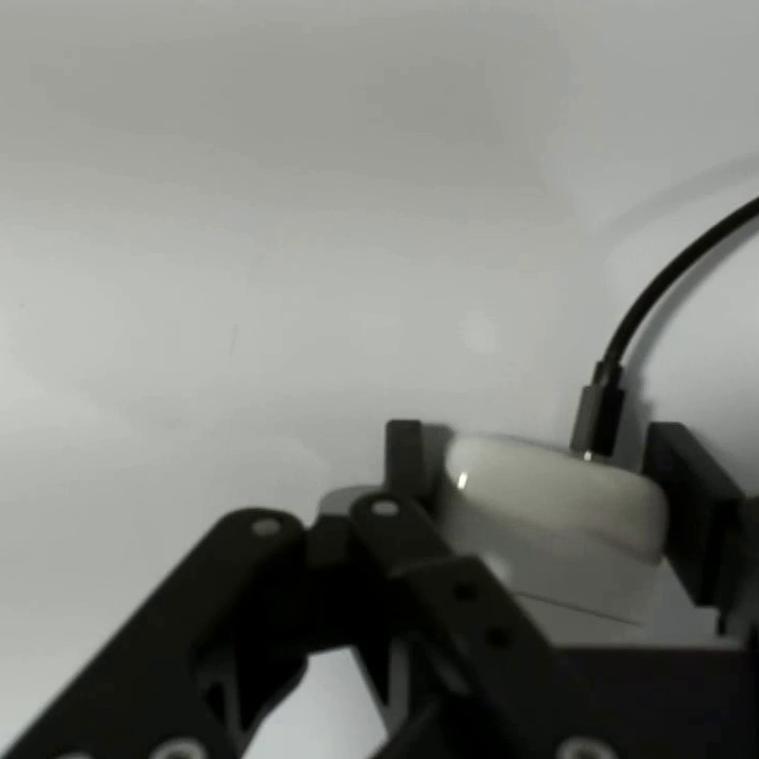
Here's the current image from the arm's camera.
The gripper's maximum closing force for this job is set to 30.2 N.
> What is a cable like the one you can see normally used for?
Carrying power or data
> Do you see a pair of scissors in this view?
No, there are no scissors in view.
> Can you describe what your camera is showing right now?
My black gripper is around a rounded white object with a black cable plugged into it, against a plain pale surface.
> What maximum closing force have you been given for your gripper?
30.2 N
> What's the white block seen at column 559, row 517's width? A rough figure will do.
0.03 metres
